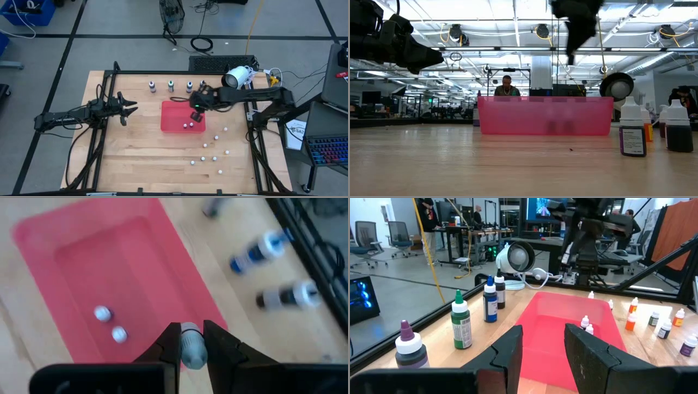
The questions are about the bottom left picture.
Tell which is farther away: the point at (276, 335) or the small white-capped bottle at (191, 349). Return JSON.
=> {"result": "point at (276, 335)"}
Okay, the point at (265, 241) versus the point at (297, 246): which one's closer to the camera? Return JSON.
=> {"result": "point at (265, 241)"}
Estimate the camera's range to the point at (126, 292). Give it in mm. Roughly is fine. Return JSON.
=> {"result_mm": 281}
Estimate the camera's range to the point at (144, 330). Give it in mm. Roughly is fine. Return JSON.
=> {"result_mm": 277}
